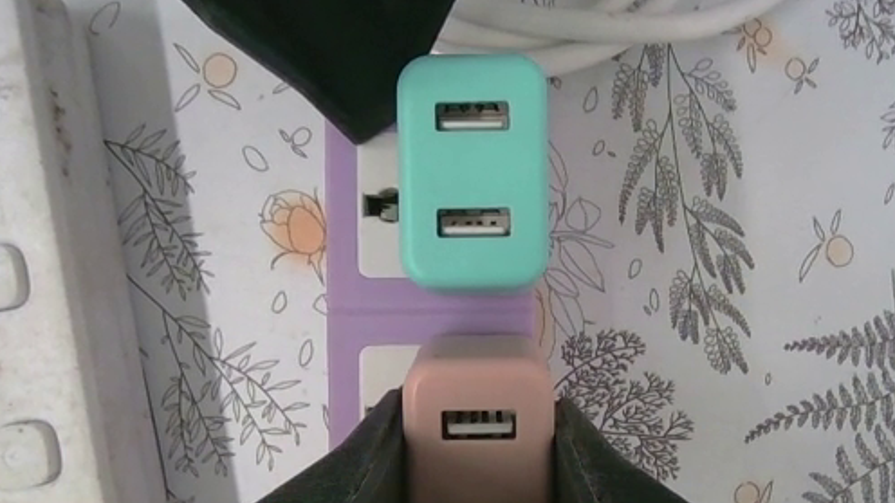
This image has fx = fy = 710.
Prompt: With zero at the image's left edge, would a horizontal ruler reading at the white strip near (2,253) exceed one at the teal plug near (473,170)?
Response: no

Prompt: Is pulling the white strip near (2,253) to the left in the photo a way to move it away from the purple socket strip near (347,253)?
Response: yes

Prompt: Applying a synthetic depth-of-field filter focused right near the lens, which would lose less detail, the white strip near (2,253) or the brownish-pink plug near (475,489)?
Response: the brownish-pink plug

